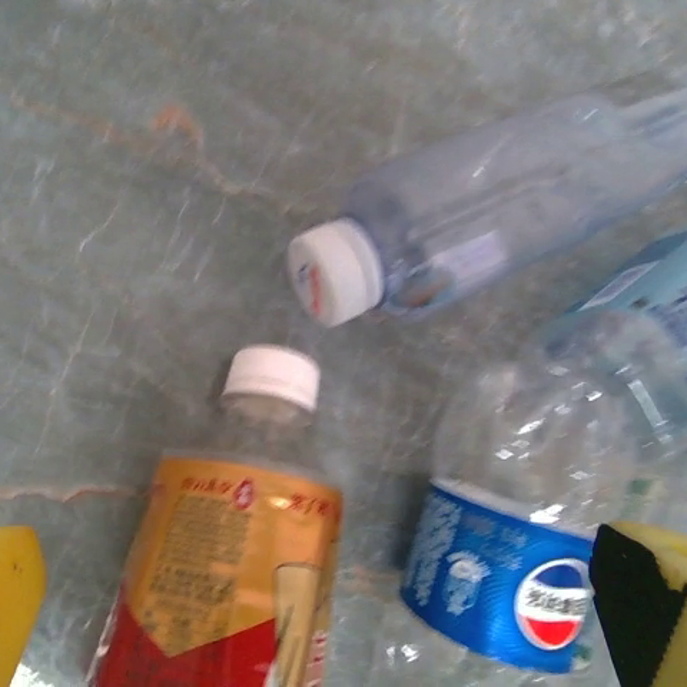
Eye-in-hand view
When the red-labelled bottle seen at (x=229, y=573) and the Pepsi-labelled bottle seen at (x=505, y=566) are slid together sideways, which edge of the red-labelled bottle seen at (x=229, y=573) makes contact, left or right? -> Right.
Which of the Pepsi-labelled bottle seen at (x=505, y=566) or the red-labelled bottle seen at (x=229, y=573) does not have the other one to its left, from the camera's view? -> The red-labelled bottle.
